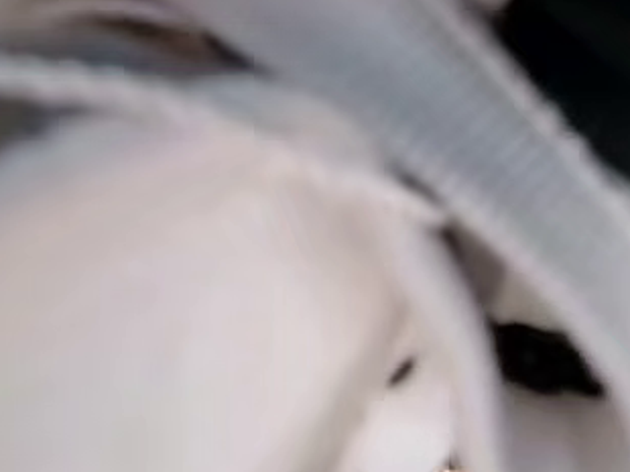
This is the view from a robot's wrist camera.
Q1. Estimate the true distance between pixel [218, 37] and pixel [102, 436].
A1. About 43 millimetres.

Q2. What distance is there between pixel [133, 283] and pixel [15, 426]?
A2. About 20 millimetres.

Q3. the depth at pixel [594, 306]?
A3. About 58 millimetres.

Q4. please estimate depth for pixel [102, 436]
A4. About 71 millimetres.

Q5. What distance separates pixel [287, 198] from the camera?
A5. About 64 millimetres.

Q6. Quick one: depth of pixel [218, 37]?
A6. About 64 millimetres.

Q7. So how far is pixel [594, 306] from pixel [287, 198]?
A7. About 32 millimetres.

